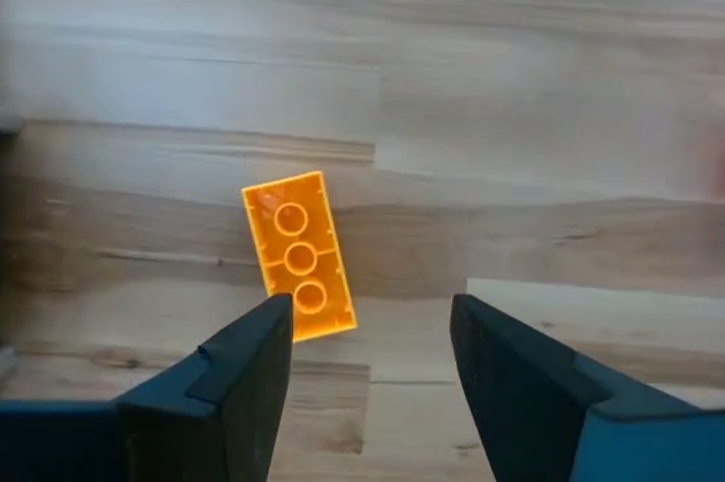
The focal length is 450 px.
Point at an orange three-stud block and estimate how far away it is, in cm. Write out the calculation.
Pixel: (299, 256)
Edge pixels: (281, 180), (317, 337)
Size in the image = √((317 - 281)² + (337 - 180)²) = 161 px
Actual size ≈ 6.4 cm
Depth = focal length × actual size / size in the image = 450 × 6.4 / 161 = 17.9 cm
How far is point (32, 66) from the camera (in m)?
0.185
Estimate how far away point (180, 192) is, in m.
0.193
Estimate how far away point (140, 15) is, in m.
0.184
